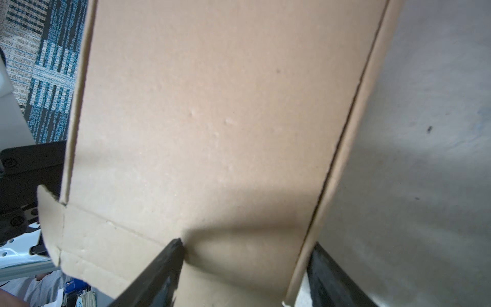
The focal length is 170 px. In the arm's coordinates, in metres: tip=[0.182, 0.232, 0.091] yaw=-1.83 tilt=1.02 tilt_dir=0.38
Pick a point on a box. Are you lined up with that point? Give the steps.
Box: pixel (222, 93)
Spot straight below the gripper: (241, 250)
Error right in the picture: about 0.017 m, after correcting for the viewing angle (in raw pixels, the point is left of the landing spot)
Error up in the picture: about 0.070 m
Picture right, in the arm's axes = (cos(yaw), sin(yaw)) = (cos(-1.83), sin(-1.83)) = (-0.256, -0.967)
Picture up, in the arm's axes = (-sin(yaw), cos(yaw)) = (0.967, -0.256)
Move = error right * picture right + error up * picture up = 0.017 * (-0.256, -0.967) + 0.070 * (0.967, -0.256) = (0.063, -0.034) m
New position = tip + move = (0.182, 0.232) + (0.063, -0.034) = (0.245, 0.198) m
Length of the move = sqrt(0.063^2 + (-0.034)^2) = 0.072 m
Lined up (within 0.02 m)? 0.072 >= 0.02, so no
